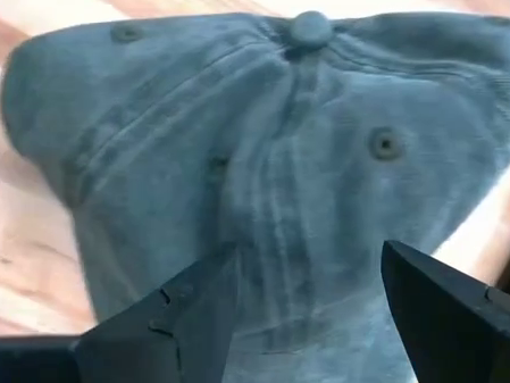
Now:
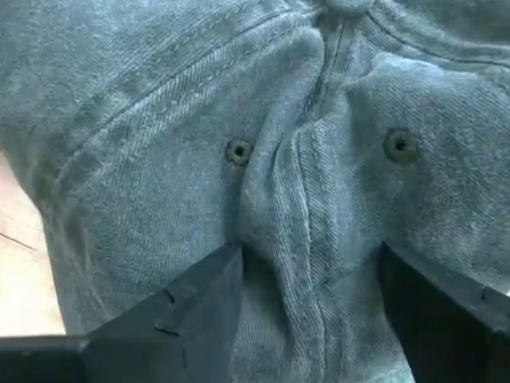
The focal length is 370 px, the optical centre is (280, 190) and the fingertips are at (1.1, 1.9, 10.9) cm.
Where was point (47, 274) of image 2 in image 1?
[81, 276]
